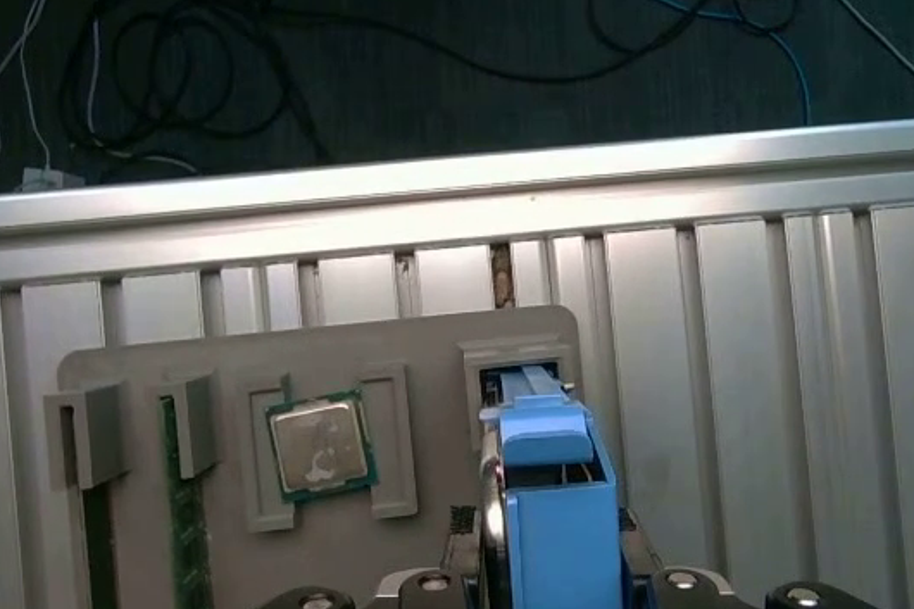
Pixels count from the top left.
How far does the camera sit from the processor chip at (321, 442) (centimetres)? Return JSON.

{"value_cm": 26.3}

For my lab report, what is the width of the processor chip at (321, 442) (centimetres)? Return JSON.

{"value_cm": 3.5}

